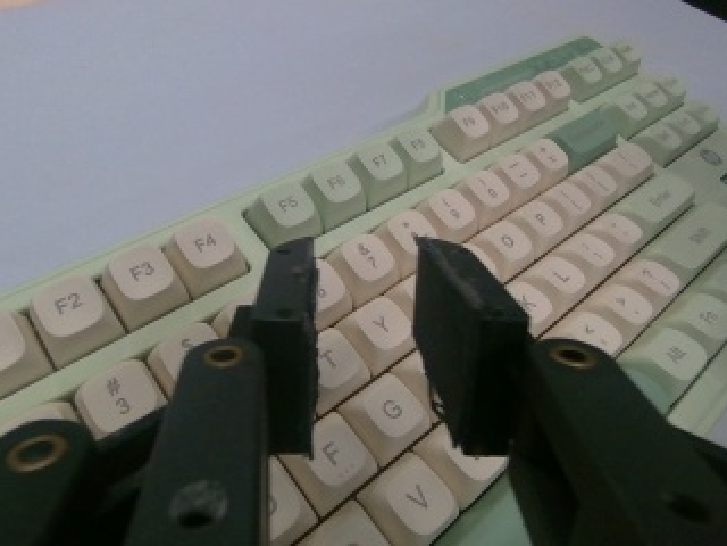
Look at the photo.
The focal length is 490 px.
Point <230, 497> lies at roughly 0.05 metres from the camera.
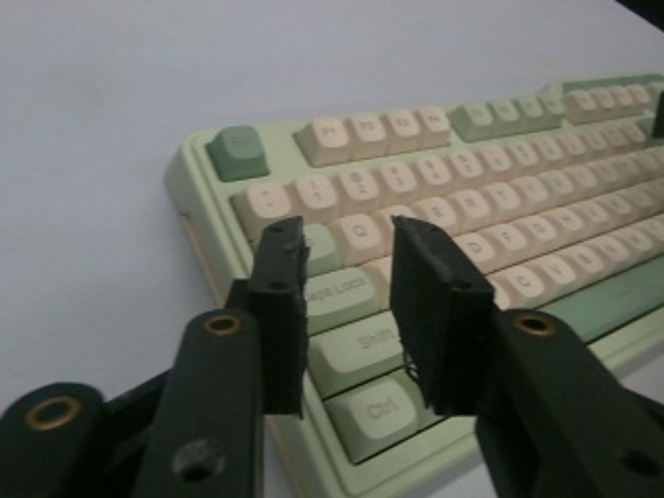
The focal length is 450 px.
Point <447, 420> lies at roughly 0.14 metres from the camera.
